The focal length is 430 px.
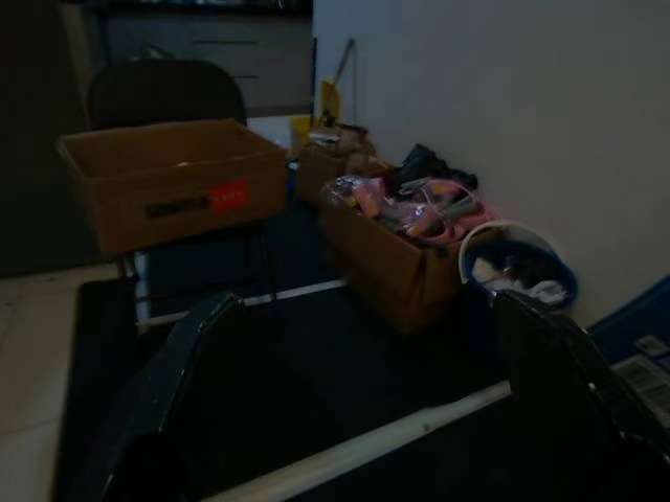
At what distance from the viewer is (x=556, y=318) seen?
9.4 centimetres

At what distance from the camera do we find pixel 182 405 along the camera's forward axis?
71 mm

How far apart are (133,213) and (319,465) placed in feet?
2.158

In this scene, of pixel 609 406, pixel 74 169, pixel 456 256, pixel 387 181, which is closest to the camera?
pixel 609 406

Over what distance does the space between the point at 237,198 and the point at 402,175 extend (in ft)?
2.106

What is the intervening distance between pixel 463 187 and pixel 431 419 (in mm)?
669

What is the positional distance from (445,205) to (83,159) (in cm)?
96.4

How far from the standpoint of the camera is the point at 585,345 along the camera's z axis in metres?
0.082

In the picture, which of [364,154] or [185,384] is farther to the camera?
[364,154]

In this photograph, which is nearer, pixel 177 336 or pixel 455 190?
pixel 177 336

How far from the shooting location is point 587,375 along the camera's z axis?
0.247 feet

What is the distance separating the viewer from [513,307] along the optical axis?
101 mm

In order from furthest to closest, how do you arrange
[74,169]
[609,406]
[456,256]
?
[456,256], [74,169], [609,406]

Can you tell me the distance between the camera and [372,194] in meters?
1.296

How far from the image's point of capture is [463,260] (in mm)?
1119

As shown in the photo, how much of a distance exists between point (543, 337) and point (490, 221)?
118.8 cm

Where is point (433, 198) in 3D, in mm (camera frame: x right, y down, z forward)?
(276, -151, 1258)

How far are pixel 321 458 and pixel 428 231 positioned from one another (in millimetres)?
642

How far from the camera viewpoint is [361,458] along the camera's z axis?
0.924 metres

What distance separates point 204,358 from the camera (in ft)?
0.264

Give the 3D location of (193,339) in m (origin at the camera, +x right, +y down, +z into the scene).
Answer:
(-0.028, 0.017, 0.082)

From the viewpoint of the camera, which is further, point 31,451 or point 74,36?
point 74,36

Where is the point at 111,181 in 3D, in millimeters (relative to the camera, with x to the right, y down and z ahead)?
(-442, -132, 823)
